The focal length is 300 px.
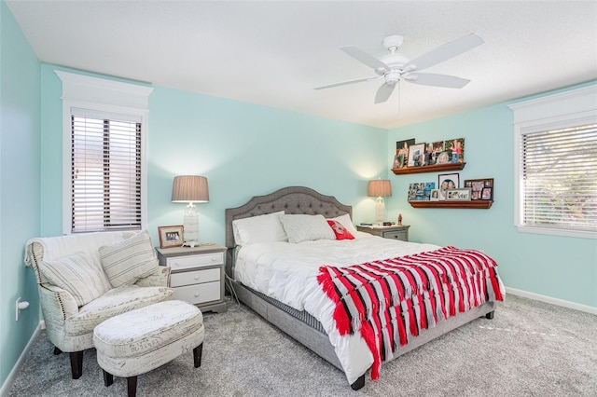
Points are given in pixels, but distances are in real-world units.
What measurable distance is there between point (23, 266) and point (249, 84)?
2522mm

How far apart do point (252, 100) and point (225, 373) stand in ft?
9.78

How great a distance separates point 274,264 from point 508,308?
104 inches

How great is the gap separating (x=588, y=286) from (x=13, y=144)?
5321 millimetres

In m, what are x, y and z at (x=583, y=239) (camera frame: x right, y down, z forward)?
(3.06, 0.44, 3.25)

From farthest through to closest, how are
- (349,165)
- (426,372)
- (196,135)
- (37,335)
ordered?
(349,165)
(196,135)
(37,335)
(426,372)

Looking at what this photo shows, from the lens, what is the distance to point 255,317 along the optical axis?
3.04m

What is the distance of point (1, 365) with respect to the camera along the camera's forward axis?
70.7 inches

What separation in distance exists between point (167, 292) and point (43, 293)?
0.78 meters

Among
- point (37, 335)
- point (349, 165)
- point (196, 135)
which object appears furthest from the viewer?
point (349, 165)

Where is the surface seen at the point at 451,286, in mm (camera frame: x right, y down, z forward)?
(1254, 725, 2488)

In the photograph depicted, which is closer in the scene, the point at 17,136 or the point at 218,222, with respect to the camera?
the point at 17,136

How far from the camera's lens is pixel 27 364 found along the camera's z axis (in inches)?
83.8

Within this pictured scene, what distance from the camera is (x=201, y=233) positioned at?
3.56 metres

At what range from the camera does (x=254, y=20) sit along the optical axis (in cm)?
211

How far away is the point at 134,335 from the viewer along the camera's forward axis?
1711 mm

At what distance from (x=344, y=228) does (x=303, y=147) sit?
1318 mm

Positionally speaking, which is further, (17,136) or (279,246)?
(279,246)

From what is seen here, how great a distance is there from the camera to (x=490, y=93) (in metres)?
3.52

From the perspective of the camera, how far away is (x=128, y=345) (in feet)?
5.50

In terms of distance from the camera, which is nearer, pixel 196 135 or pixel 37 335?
pixel 37 335

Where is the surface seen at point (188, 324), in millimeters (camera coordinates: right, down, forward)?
(-702, 809, 1938)

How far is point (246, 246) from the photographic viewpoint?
3375 millimetres
